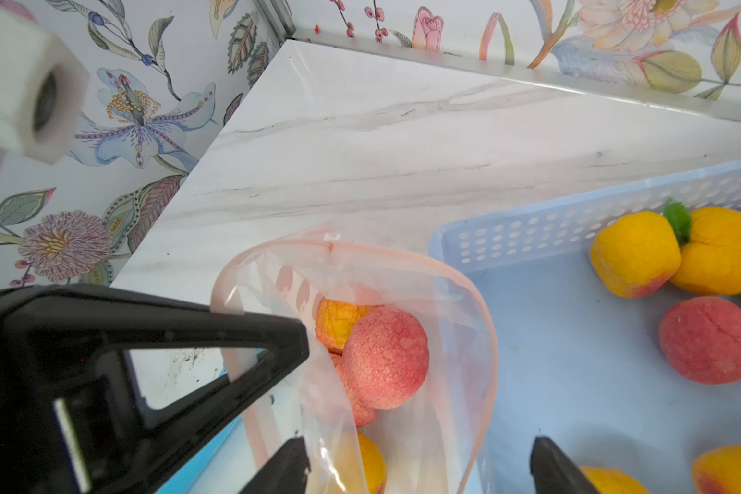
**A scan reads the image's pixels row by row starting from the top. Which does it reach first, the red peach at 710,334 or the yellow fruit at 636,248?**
the yellow fruit

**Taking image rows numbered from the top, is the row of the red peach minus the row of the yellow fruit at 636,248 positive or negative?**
positive

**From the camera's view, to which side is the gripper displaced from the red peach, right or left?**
left

